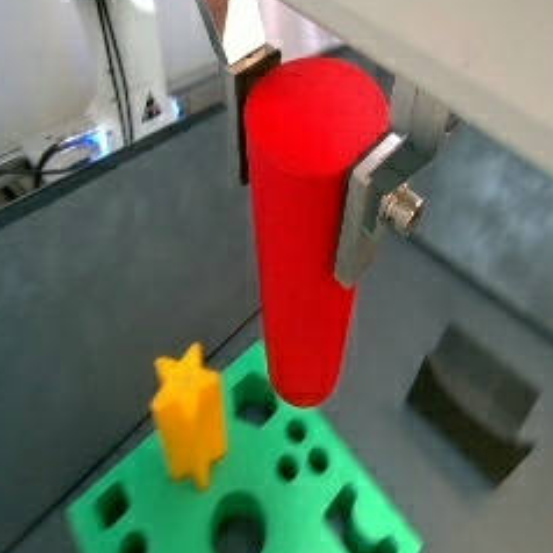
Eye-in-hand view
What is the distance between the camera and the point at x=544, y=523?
Relative to the camera, the point at x=544, y=523 sits at a depth of 38.9 cm.

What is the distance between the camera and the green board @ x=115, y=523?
Relative to the camera, the green board @ x=115, y=523 sits at a depth of 32.0 cm.

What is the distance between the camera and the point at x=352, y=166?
Relative to the camera, the point at x=352, y=166 sits at a depth of 11.4 cm.

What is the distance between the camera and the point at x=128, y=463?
Relative to the camera, the point at x=128, y=463 sits at a depth of 34.9 cm.

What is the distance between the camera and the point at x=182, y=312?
Relative to the camera, the point at x=182, y=312 sits at a depth of 45.7 cm.

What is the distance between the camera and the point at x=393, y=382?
Relative to the camera, the point at x=393, y=382 sits at a depth of 47.7 cm.

